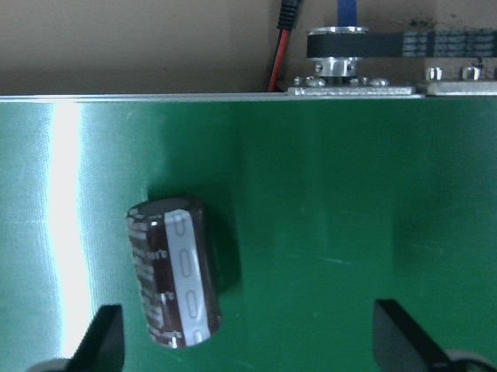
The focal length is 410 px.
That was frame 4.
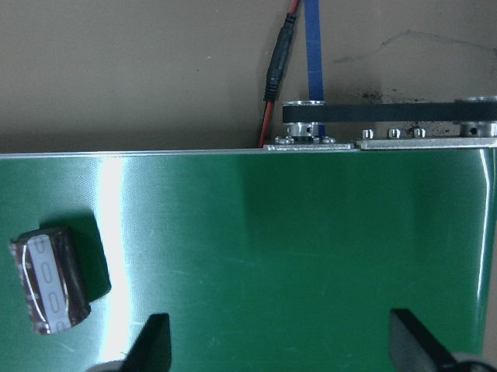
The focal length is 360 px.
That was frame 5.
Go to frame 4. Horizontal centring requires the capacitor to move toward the right.
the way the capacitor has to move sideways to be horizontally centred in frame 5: right.
